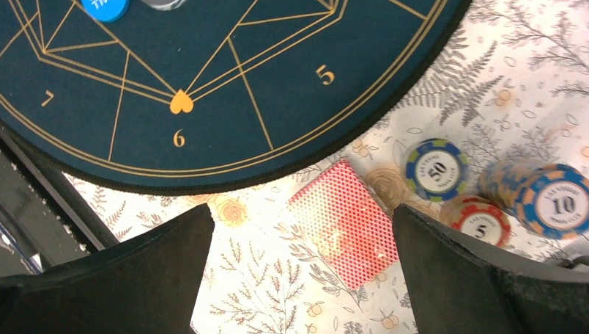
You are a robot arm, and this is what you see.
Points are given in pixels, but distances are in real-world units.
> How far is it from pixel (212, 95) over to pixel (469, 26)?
227 millimeters
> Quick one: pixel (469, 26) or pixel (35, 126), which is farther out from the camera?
I think pixel (35, 126).
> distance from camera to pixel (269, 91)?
Estimated at 284 millimeters.
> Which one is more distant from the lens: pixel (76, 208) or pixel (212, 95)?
Pixel (76, 208) is deeper.
